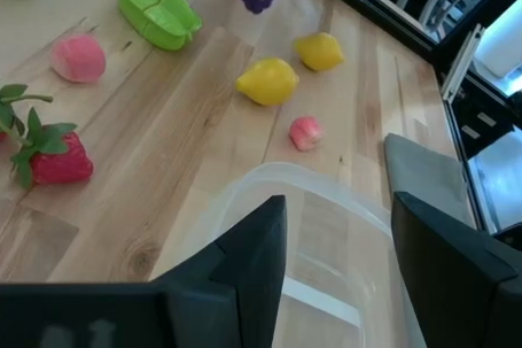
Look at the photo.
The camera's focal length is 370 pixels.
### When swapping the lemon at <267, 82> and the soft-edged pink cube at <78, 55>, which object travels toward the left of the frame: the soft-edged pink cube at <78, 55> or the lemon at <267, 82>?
the lemon

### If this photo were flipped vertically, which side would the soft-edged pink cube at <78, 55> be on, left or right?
left

